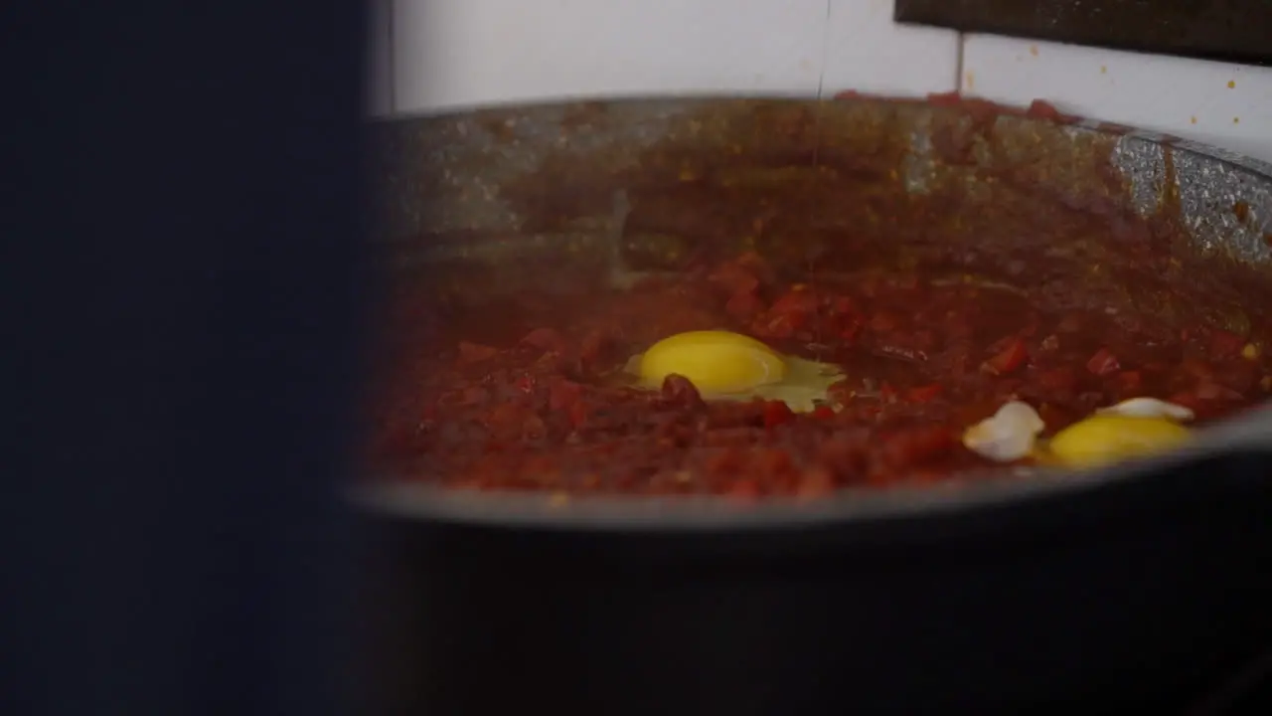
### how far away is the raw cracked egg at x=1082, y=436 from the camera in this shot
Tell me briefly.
Depth: 558 millimetres.

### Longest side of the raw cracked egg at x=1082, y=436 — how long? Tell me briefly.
Best guess, 61 millimetres.

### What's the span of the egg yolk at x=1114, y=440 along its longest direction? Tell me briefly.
Around 38 millimetres, longest side.

